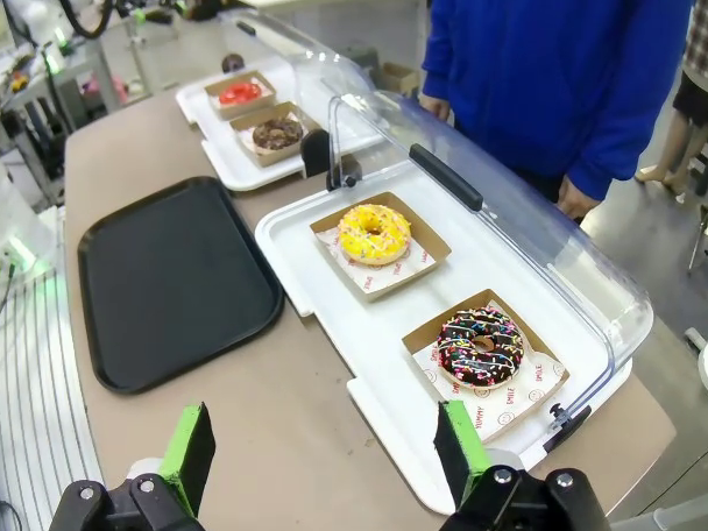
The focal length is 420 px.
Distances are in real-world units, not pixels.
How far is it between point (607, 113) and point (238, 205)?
57.4cm

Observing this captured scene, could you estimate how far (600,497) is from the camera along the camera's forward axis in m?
0.34

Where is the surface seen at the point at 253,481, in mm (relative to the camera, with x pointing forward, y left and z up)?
(375, 101, -215)

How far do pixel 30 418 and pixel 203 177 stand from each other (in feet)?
1.75

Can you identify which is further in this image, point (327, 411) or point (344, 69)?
point (344, 69)

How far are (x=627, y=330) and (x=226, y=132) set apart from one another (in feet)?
2.44

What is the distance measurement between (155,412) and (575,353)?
49.4 cm

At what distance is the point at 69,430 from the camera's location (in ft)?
1.75

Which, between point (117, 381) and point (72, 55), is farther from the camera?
point (72, 55)

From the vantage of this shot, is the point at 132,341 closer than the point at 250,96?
Yes

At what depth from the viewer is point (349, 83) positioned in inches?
20.87

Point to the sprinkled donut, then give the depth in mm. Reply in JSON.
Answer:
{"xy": [480, 342], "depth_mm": 420}

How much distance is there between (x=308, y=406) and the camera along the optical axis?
42.7 centimetres

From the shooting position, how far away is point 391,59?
2.06m

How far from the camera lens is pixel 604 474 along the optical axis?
356 mm

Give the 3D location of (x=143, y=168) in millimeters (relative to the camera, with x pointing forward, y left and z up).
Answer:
(728, 403, 189)

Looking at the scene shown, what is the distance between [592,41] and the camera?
17.24 inches

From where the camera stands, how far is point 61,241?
0.82 m
